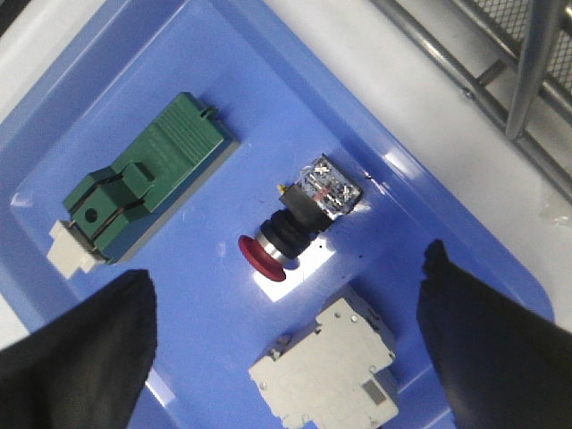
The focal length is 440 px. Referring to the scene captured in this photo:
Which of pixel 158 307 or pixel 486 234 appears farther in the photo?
pixel 158 307

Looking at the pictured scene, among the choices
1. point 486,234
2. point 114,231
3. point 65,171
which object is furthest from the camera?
point 65,171

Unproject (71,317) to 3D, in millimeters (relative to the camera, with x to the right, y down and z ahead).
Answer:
(-40, 23, 83)

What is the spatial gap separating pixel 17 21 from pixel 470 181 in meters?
0.341

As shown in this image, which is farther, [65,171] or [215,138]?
[65,171]

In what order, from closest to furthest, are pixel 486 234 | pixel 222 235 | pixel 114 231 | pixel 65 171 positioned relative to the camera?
pixel 486 234, pixel 114 231, pixel 222 235, pixel 65 171

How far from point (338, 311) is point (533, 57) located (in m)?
0.154

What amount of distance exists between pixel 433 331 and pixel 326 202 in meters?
0.147

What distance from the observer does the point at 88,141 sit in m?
0.317

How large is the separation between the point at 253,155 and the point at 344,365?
0.460 feet

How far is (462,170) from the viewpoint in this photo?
26.4cm

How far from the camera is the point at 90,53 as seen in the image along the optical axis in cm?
28.8

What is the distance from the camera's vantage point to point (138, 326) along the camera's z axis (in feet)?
0.334

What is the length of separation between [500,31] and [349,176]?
0.118 m

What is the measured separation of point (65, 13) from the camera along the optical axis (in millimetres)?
320

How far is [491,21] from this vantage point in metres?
0.186

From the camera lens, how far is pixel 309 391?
246 millimetres

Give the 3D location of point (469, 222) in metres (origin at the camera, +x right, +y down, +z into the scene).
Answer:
(0.098, 0.015, 0.235)

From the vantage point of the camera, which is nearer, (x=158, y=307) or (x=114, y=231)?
(x=114, y=231)

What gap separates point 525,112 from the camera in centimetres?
20.3

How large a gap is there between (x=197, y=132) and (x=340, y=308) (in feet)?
0.441

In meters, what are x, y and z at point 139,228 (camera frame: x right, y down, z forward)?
(-0.094, 0.021, 0.281)

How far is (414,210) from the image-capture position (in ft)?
0.849
